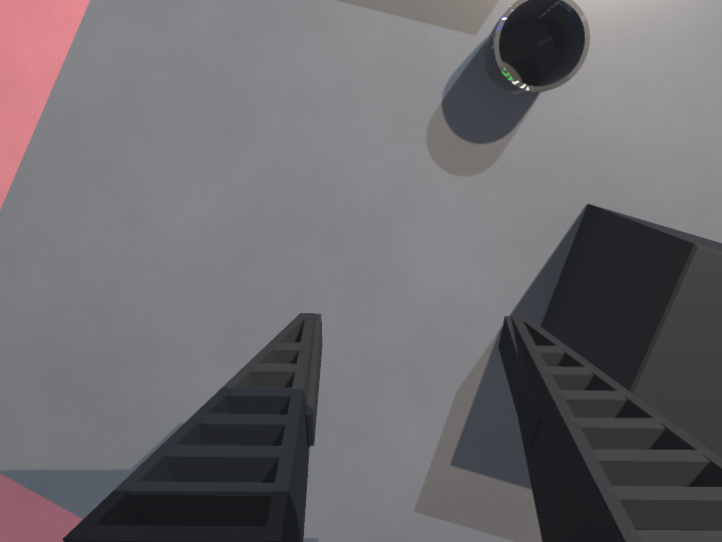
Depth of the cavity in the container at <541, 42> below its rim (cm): 3 centimetres
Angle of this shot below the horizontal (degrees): 76 degrees
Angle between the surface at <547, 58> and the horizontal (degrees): 0 degrees
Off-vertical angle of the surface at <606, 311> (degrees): 0 degrees
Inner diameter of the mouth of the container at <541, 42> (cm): 3 centimetres
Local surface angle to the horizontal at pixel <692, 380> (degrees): 0 degrees
